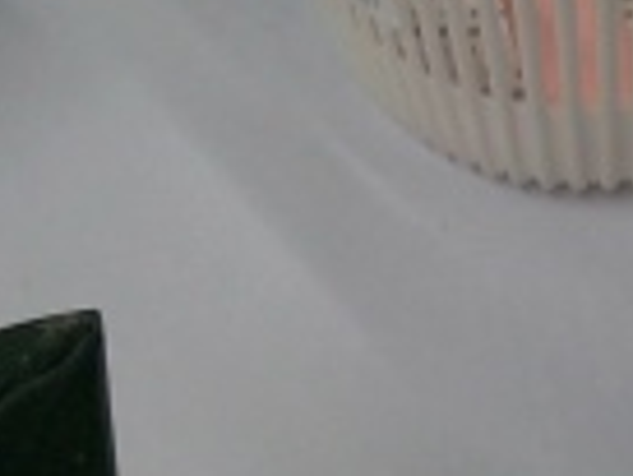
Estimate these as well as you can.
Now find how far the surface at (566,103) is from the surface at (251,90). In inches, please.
4.3 inches
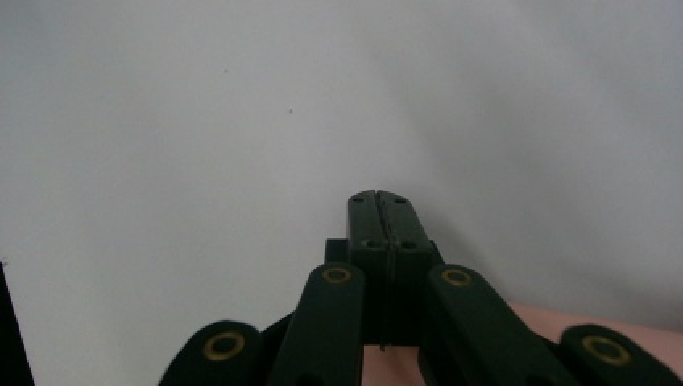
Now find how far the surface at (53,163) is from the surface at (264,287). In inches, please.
4.2 inches
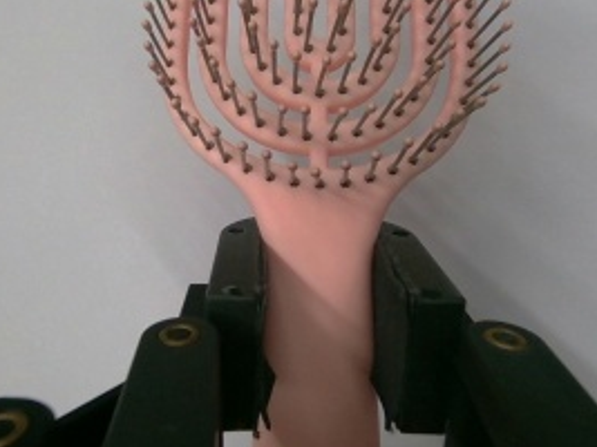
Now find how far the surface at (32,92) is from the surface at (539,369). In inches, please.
8.3 inches
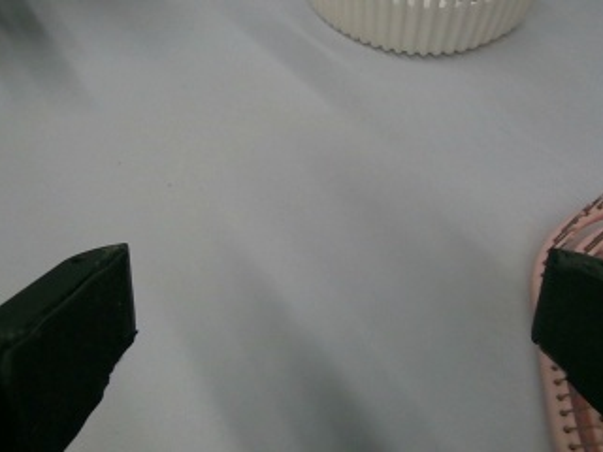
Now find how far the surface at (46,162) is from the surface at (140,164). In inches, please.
2.2 inches
